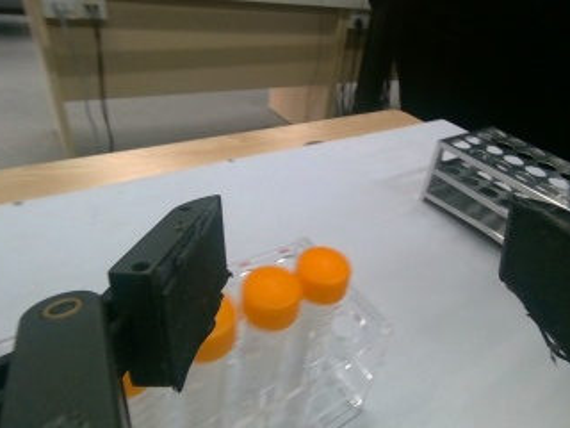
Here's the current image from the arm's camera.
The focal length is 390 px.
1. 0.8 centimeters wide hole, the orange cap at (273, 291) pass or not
No.
